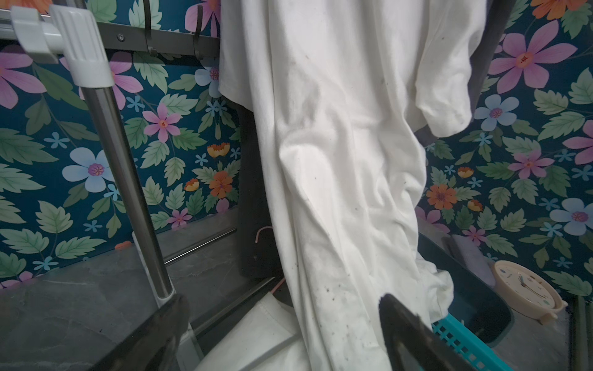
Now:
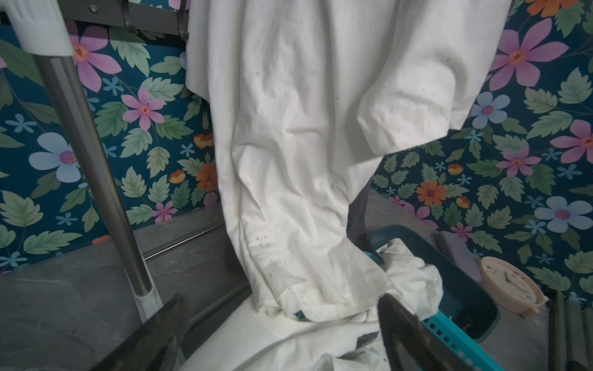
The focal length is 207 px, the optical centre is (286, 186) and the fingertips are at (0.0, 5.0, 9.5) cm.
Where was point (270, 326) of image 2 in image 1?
[282, 326]
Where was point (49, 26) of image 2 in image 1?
[96, 63]
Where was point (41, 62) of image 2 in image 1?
[87, 93]
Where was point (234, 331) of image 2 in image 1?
[248, 331]
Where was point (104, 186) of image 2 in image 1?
[134, 194]
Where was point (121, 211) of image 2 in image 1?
[147, 216]
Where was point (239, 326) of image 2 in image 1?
[253, 325]
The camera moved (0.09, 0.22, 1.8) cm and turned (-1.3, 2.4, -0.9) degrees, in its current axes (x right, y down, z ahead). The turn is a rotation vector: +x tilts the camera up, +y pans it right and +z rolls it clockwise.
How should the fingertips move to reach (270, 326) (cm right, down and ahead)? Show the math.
Same point in image 1: (282, 326)
Lens distortion: small
Corrected for the turn = (282, 326) rotated by (1.3, -2.4, 0.9) degrees = (271, 319)
Disparity in y = 319 − 326 = -7 px, too small to triangulate
Estimated depth ≈ 26.8 cm
Right of the camera ≈ -2.1 cm
Down from the camera ≈ 16.9 cm
From the fingertips = (right, down, depth) − fingertips = (-2.1, 16.9, 26.8) − (0.0, 5.0, 9.5) = (-2.1, 11.9, 17.3) cm
Would the fingertips close on that exact spot? no
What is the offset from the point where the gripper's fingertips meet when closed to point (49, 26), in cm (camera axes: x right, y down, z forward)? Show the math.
Same point in image 1: (96, 63)
Lens distortion: small
Corrected for the turn = (96, 63) rotated by (1.3, -2.4, 0.9) degrees = (79, 48)
Disparity in x = 79 − 49 = 30 px
Pixels from centre = 79 − 286 = -207 px
Depth = (focal length × move right − pixels from centre × move ahead) / disparity = (207 × 0.09 − (-207) × 1.8) / 30 = (18.63 − (-372.6)) / 30 = 391.23 / 30 = 13.0 cm
Right of the camera ≈ -15.0 cm
Down from the camera ≈ -9.5 cm
From the fingertips = (right, down, depth) − fingertips = (-15.0, -9.5, 13.0) − (0.0, 5.0, 9.5) = (-15.0, -14.5, 3.5) cm
Would the fingertips close on that exact spot? no
